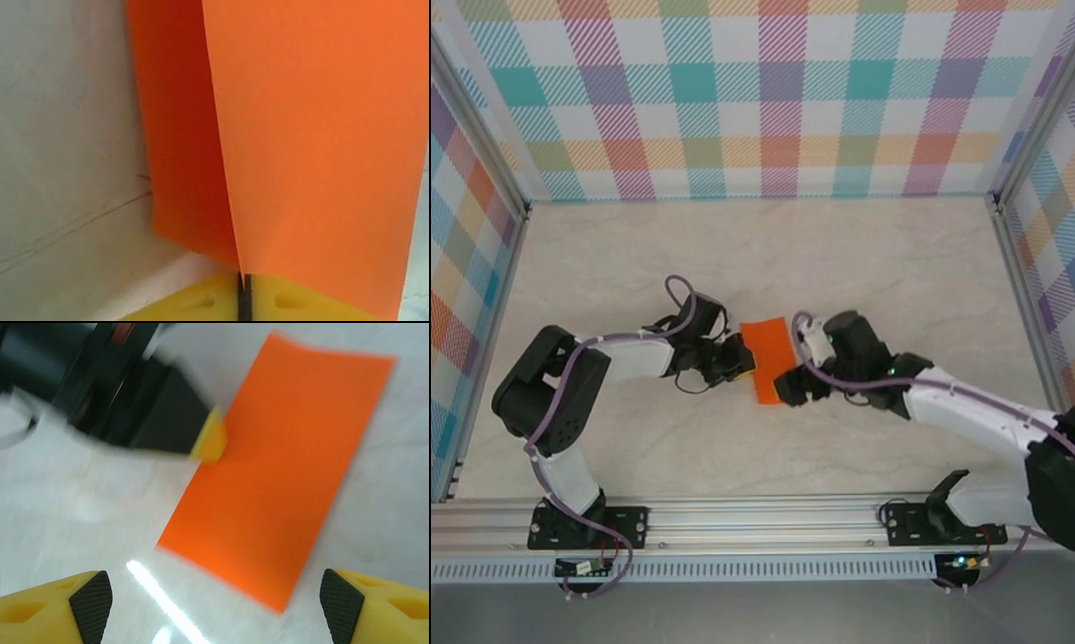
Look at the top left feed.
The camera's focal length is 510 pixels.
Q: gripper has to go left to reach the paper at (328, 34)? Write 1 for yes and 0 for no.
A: 0
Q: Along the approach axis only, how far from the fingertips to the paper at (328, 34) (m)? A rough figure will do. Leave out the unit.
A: 0.04
